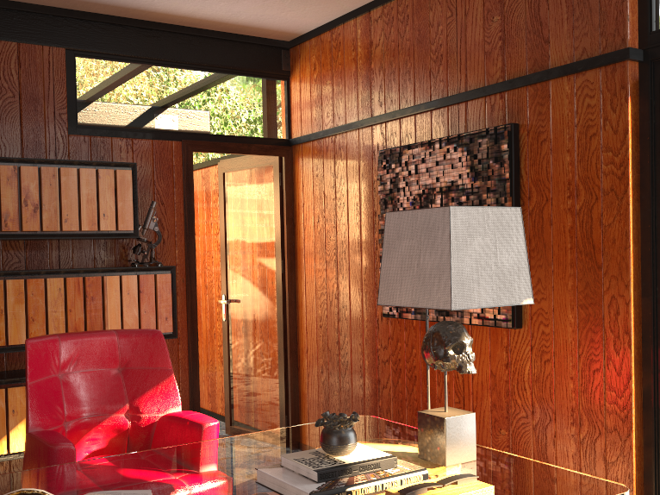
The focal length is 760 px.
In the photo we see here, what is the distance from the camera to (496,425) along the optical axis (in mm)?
3430

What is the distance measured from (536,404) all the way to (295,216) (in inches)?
82.4

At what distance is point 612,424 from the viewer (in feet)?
9.64

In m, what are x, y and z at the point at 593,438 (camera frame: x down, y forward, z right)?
(0.75, 3.01, 1.03)

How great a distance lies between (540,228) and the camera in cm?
322

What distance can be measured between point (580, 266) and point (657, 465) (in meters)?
0.79

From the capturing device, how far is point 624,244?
289 centimetres

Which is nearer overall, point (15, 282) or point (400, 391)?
point (15, 282)

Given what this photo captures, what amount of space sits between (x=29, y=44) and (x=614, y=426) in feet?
10.9

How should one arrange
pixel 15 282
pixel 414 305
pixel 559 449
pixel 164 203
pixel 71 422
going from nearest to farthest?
1. pixel 414 305
2. pixel 71 422
3. pixel 559 449
4. pixel 15 282
5. pixel 164 203

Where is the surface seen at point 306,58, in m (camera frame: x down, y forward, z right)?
(-1.15, 4.68, -0.15)

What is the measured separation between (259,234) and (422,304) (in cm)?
301

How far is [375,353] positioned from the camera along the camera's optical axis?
13.6ft

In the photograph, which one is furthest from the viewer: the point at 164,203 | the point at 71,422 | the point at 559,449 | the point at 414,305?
the point at 164,203

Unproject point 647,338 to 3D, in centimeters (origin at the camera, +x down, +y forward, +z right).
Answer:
(34, 289, 118)

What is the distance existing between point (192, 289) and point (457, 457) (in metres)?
2.55

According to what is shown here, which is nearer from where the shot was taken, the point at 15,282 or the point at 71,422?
the point at 71,422

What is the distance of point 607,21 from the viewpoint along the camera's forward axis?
9.67 feet

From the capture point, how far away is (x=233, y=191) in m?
5.21

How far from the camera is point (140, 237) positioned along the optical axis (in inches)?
158

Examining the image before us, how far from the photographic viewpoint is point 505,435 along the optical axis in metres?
3.39

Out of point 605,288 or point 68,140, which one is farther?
point 68,140

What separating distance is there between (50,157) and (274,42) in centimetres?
157
